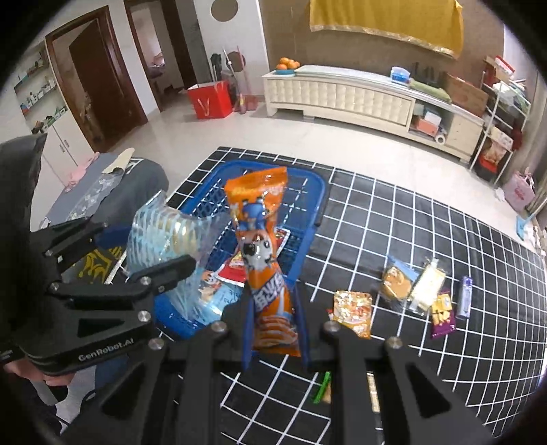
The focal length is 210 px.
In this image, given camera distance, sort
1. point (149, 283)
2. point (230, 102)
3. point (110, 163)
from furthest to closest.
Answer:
point (230, 102) → point (110, 163) → point (149, 283)

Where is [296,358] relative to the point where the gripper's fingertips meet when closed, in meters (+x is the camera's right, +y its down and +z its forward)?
(0.030, 0.145, 0.134)

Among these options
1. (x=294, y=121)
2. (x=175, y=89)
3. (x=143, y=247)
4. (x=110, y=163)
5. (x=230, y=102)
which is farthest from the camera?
(x=175, y=89)

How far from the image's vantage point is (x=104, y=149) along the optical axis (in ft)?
6.711

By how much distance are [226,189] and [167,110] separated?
3158mm

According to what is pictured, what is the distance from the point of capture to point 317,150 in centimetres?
125.8

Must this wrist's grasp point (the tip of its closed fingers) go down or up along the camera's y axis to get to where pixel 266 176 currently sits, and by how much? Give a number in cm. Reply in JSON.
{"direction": "up", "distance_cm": 6.8}

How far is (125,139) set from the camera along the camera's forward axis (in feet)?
6.800

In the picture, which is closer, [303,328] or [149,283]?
[303,328]

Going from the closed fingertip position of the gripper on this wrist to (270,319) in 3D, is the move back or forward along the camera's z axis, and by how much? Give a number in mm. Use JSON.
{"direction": "back", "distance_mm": 31}

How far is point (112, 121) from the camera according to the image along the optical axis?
2187 millimetres

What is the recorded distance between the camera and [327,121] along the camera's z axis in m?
1.467

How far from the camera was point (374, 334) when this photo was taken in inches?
10.42

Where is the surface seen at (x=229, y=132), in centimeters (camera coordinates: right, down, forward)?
(-36.5, -81.3, 154.3)

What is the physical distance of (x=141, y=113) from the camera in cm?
207.8

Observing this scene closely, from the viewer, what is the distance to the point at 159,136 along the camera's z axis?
1.807 metres

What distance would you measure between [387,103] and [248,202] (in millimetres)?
1551

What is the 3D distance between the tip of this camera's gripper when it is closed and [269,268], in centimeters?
3.6

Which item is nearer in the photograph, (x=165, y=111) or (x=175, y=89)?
(x=165, y=111)

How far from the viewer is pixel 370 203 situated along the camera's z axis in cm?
40.6

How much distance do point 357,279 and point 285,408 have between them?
0.759 feet

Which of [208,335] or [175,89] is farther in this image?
[175,89]

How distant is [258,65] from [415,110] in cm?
144.3

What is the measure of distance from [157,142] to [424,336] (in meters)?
2.307

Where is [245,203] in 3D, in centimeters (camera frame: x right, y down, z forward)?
(-1.5, -1.5, 10.6)

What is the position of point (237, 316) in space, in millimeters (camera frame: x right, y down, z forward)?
(-16, 36, 85)

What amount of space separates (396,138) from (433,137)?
318 mm
